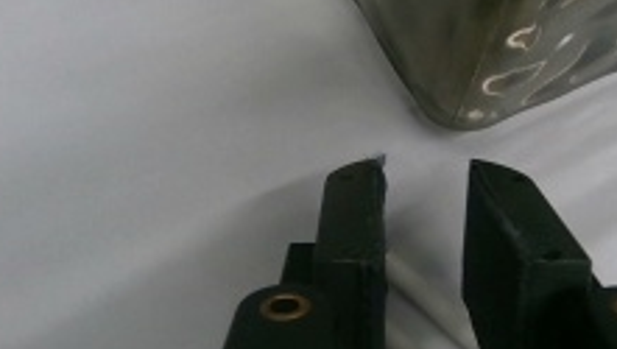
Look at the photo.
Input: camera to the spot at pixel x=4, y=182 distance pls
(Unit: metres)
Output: 0.125 m
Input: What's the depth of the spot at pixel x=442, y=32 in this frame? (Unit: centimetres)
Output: 10.5 cm
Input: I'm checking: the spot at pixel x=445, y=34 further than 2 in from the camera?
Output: yes
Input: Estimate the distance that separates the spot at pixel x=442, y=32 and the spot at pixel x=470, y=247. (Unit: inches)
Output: 1.5 in
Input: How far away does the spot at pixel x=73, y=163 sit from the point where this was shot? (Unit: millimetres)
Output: 126 mm
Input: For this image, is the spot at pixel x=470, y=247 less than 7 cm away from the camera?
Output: no
